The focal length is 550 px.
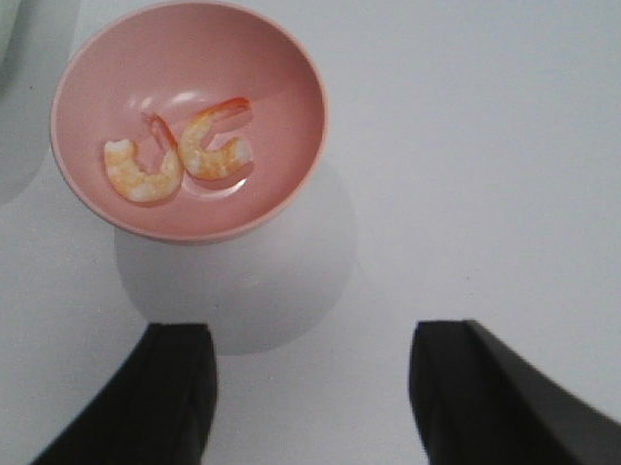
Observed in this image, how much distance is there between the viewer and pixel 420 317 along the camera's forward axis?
1.005 ft

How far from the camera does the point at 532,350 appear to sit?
1.002 feet

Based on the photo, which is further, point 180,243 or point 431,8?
point 431,8

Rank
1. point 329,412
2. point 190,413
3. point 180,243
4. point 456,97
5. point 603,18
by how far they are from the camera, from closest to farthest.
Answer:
point 190,413 → point 180,243 → point 329,412 → point 456,97 → point 603,18

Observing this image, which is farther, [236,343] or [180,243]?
[236,343]

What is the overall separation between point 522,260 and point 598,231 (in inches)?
2.02

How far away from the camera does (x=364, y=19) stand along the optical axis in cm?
36.5

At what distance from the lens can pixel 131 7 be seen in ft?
1.161

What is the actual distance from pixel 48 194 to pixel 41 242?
2.8 cm

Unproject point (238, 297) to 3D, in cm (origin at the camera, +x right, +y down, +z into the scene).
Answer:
(-4.0, 3.6, 30.3)

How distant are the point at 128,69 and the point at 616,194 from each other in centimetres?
29.5

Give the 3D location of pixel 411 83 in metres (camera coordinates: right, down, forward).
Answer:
(0.065, -0.096, 0.352)

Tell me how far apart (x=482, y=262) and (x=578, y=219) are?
6.7 centimetres

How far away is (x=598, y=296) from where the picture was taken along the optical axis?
0.318 m

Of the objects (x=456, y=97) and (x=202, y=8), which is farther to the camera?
(x=456, y=97)

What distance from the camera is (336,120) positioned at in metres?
0.340

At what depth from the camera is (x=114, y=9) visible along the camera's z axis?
35.2 centimetres

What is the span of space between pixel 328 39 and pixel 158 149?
135 mm

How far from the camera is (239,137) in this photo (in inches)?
12.52

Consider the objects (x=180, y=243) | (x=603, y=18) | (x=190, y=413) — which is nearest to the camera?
(x=190, y=413)

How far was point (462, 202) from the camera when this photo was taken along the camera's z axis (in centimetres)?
32.9

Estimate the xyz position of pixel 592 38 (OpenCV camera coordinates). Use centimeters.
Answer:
(19.1, -13.2, 37.3)

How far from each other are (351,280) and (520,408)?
0.228 meters
